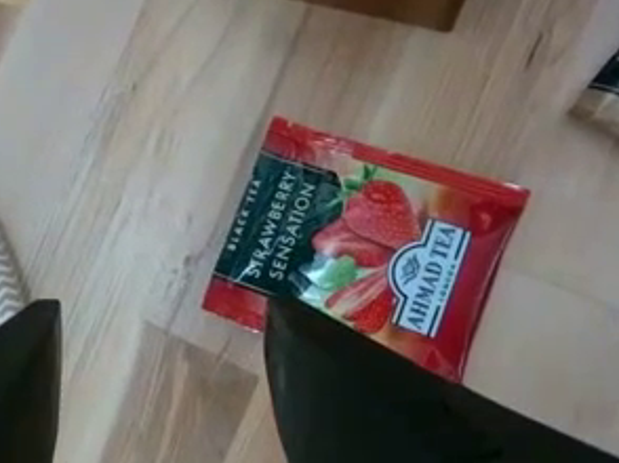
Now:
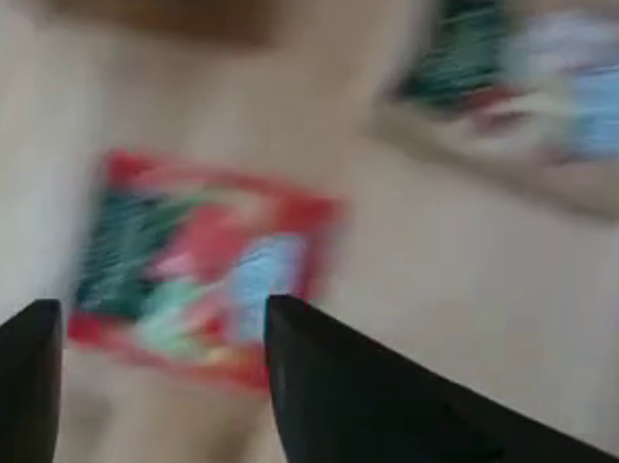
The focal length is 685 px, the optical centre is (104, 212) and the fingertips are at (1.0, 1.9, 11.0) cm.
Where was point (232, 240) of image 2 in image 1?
[398, 224]
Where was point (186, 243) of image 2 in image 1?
[345, 222]
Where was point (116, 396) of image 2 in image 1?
[257, 373]
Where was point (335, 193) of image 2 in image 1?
[520, 184]
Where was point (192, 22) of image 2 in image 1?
out of view
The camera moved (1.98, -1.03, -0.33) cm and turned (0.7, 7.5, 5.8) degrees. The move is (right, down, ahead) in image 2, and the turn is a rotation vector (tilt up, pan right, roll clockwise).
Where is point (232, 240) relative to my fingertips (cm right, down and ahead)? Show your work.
Match in image 1: (398, 224)
Lens distortion: small
Corrected for the turn = (398, 224) rotated by (-0.7, -7.5, -5.8) degrees = (297, 208)
Parallax in x = 297 − 232 = 65 px
Pixels from centre = 297 − 104 = 193 px
Depth = (focal length × move right − pixels from centre × move ahead) ÷ parallax = (685 × 1.98 − 193 × (-0.33)) ÷ 65 = (1356.3 − (-63.69)) ÷ 65 = 1419.99 ÷ 65 = 21.8 cm
Right of the camera = (x − centre x) × depth ÷ focal length = (232 − 104) × 21.8 ÷ 685 = 4.1 cm
Down from the camera = (y − centre y) × depth ÷ focal length = (240 − 212) × 21.8 ÷ 685 = 0.9 cm
Offset = (right, down, depth) − fingertips = (4.1, 0.9, 21.8) − (1.0, 1.9, 11.0) = (3.1, -1.0, 10.8) cm
Between the fingers? no
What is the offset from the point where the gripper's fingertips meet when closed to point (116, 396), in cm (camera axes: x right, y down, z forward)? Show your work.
Match in image 1: (257, 373)
Lens distortion: small
Corrected for the turn = (257, 373) rotated by (-0.7, -7.5, -5.8) degrees = (181, 367)
Parallax in x = 181 − 116 = 65 px
Pixels from centre = 181 − 104 = 77 px
Depth = (focal length × move right − pixels from centre × move ahead) ÷ parallax = (685 × 1.98 − 77 × (-0.33)) ÷ 65 = (1356.3 − (-25.41)) ÷ 65 = 1381.71 ÷ 65 = 21.3 cm
Right of the camera = (x − centre x) × depth ÷ focal length = (116 − 104) × 21.3 ÷ 685 = 0.4 cm
Down from the camera = (y − centre y) × depth ÷ focal length = (396 − 212) × 21.3 ÷ 685 = 5.7 cm
Offset = (right, down, depth) − fingertips = (0.4, 5.7, 21.3) − (1.0, 1.9, 11.0) = (-0.6, 3.8, 10.3) cm
Between the fingers? no
